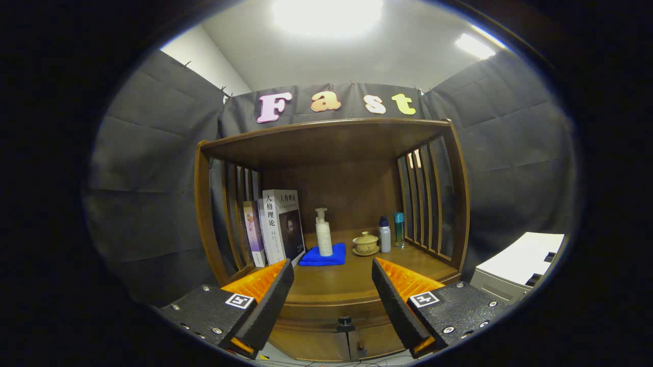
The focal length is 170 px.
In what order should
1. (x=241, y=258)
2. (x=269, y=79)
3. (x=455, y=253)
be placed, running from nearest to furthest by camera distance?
1. (x=455, y=253)
2. (x=241, y=258)
3. (x=269, y=79)

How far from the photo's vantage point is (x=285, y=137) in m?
0.301

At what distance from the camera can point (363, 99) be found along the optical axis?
1179 millimetres

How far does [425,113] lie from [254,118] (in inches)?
56.03

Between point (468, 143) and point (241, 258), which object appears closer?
point (241, 258)

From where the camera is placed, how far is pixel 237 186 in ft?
1.380

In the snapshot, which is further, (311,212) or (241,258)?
(311,212)

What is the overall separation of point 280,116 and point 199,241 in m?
1.128

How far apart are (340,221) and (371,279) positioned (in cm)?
29.7

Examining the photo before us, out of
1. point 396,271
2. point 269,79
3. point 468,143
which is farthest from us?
point 269,79

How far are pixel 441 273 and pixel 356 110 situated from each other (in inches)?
50.77

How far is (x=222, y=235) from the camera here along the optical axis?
2.672 feet

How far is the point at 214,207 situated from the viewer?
0.796m

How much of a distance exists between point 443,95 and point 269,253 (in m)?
1.719

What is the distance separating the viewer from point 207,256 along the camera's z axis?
0.812ft

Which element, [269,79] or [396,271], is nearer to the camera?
[396,271]

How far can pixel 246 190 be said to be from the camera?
1.586 feet

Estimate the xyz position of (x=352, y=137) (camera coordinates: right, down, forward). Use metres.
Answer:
(0.046, -0.129, 0.338)

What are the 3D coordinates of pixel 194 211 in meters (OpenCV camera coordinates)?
(-0.767, 0.138, 0.695)

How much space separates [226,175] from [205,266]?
0.754m

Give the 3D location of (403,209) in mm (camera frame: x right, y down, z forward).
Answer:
(267, 82, 571)

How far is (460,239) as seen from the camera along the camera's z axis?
26.0 cm

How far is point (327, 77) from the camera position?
6.244 ft
